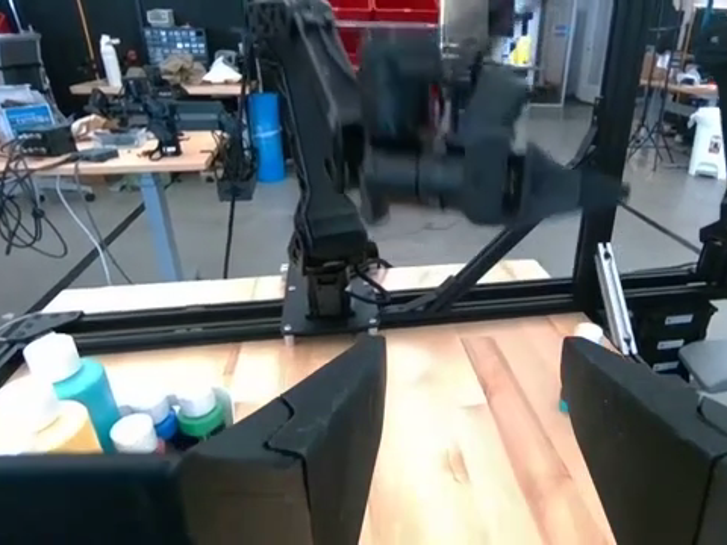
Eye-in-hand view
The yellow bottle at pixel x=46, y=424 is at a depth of 28.9 cm.
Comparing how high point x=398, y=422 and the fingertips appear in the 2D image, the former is lower.
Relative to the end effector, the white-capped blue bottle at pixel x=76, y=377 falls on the left.
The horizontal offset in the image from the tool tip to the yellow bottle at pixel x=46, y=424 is 24.1 cm to the left.
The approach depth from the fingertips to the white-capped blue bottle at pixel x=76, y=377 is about 19.4 cm.
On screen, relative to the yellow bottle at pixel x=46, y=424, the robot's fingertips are higher.
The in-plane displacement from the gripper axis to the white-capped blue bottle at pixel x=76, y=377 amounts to 25.7 cm to the left and 12.4 cm down.
